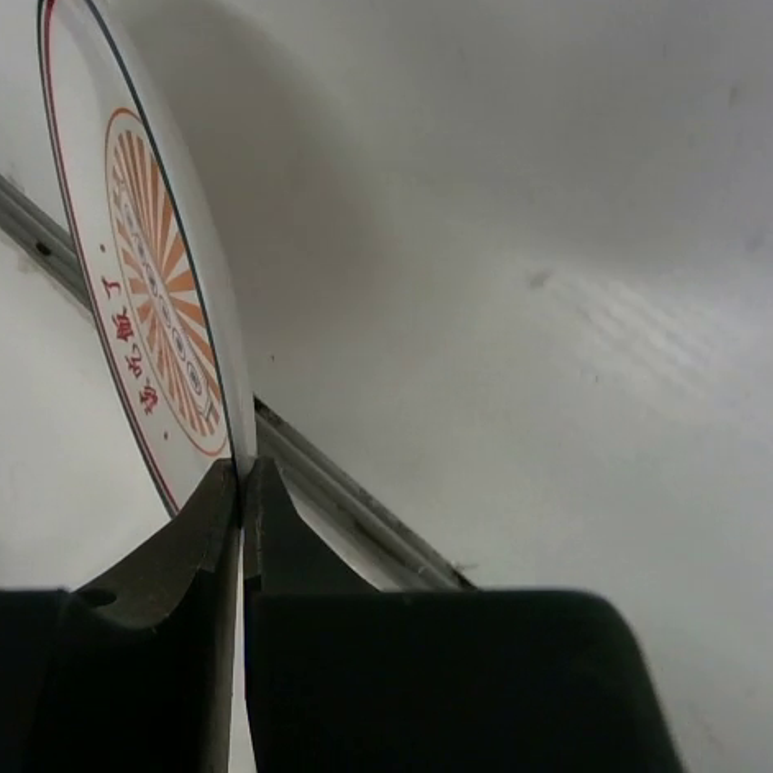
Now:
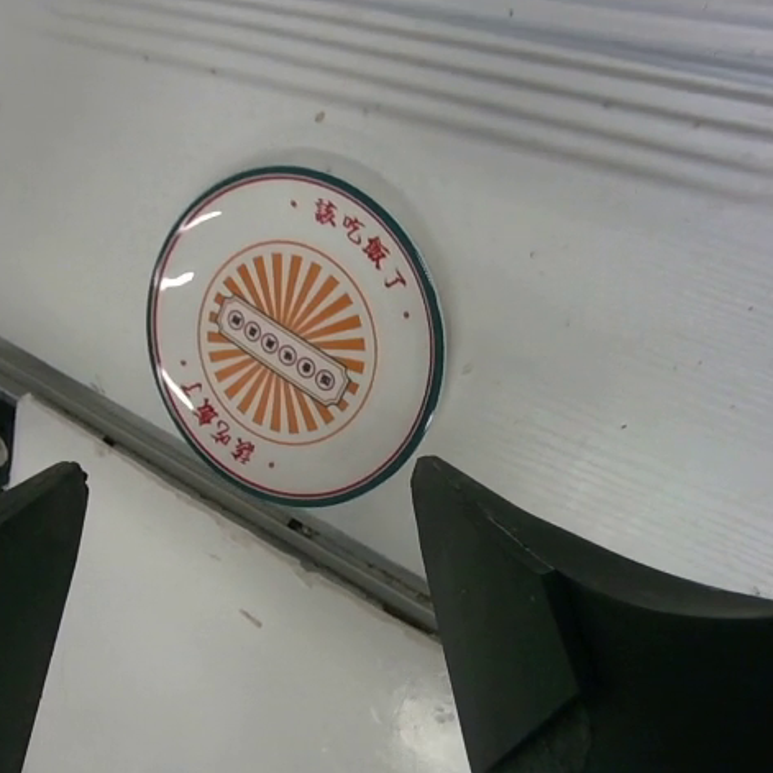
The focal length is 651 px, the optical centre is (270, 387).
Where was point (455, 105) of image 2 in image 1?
out of view
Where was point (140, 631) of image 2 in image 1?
[81, 473]
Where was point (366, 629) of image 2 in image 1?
hidden
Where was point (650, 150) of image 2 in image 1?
out of view
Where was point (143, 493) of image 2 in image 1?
[75, 329]
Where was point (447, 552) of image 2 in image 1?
on the gripper
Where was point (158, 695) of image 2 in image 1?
[102, 535]
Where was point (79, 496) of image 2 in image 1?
on the gripper
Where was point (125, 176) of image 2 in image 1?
out of view
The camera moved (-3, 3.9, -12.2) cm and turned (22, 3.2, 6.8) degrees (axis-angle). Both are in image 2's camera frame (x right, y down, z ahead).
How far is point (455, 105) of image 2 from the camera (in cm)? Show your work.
Same point in image 1: out of view, so can't triangulate
Depth by eye ≈ 28.3 cm
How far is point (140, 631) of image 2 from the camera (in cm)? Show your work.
Same point in image 1: (81, 473)
Lens distortion: small
Without the rotation = (81, 473) rotated by (-22, -3.2, -6.8) degrees = (39, 790)
Shift in y = 790 − 631 = 159 px
Pixels from centre = 790 − 387 = 403 px
Depth = (focal length × move down − pixels from centre × move ahead) ÷ shift = (651 × 3.9 − 403 × (-12.2)) ÷ 159 = (2538.9 − (-4916.6)) ÷ 159 = 7455.5 ÷ 159 = 46.9 cm
